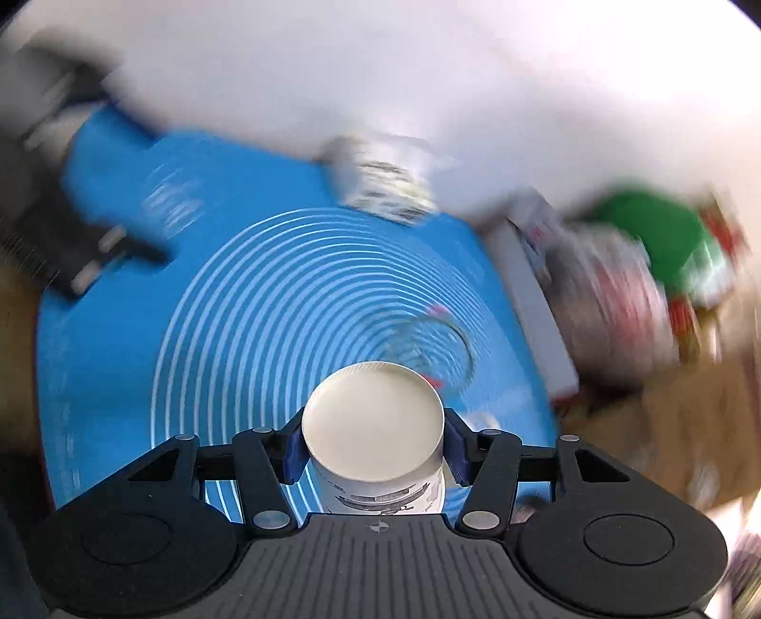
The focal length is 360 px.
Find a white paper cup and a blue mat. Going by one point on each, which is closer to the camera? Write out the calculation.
White paper cup: pixel (373, 424), depth ≈ 11.1 cm
Blue mat: pixel (119, 357), depth ≈ 17.5 cm
Depths: 11.1 < 17.5
Closer: white paper cup
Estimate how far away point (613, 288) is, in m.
0.567
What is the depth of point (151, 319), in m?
0.199
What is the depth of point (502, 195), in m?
0.626
